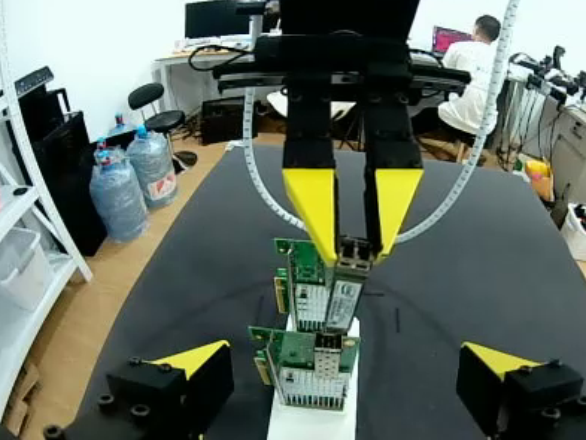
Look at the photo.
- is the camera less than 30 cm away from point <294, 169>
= yep
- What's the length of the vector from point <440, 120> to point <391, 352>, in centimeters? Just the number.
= 189.5
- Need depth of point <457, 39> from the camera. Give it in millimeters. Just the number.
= 2066
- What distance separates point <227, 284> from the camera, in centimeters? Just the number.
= 39.0
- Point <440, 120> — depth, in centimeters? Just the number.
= 180.1
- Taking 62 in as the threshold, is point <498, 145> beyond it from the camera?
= yep
